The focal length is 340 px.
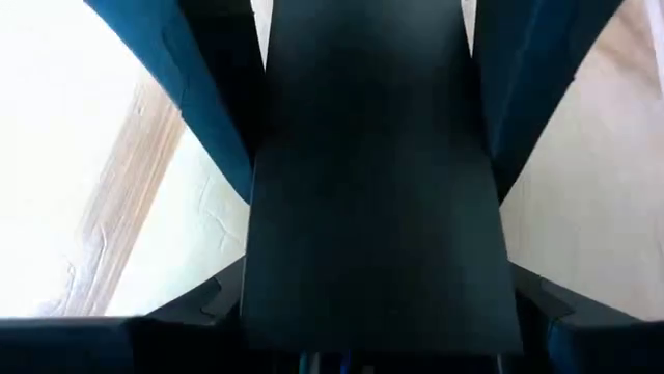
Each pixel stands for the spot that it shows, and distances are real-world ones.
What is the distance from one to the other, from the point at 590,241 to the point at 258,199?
155 mm

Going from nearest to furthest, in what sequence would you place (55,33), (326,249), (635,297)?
(326,249) → (635,297) → (55,33)

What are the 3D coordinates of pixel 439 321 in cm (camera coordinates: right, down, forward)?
(1.9, 2.4, 6.1)

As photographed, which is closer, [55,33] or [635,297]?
[635,297]

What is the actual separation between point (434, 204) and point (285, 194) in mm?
31

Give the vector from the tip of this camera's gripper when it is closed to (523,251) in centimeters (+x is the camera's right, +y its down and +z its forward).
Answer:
(7.4, 0.8, 3.9)

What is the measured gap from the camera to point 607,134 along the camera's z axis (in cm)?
16.8

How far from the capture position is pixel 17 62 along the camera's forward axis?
21.9 centimetres

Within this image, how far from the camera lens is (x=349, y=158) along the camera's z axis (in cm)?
7.2

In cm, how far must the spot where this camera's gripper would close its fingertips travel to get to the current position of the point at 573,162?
12.5

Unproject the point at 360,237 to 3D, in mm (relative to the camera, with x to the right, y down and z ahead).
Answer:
(5, 9, 67)

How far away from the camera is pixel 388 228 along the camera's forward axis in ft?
0.220

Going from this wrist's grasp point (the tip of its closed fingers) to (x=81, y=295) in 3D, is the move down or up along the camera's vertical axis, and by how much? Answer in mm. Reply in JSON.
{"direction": "down", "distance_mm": 32}

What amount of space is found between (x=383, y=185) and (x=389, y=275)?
0.018 metres

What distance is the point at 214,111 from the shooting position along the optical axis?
0.070 metres

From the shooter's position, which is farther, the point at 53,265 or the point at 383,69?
the point at 53,265

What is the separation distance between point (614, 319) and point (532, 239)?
0.103 meters

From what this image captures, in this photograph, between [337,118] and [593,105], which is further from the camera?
[593,105]

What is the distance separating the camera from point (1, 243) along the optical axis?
0.568 ft

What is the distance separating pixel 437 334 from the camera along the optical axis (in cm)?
6.1

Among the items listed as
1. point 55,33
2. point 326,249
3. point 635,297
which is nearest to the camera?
point 326,249

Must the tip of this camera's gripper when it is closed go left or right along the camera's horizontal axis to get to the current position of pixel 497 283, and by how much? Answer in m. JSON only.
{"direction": "right", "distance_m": 0.021}

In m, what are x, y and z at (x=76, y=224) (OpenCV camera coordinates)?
(-0.135, 0.018, 0.174)

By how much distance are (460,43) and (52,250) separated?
207 millimetres

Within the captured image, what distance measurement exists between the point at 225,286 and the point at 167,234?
0.116 meters

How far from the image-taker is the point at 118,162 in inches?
7.30

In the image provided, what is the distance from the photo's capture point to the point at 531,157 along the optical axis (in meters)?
0.167
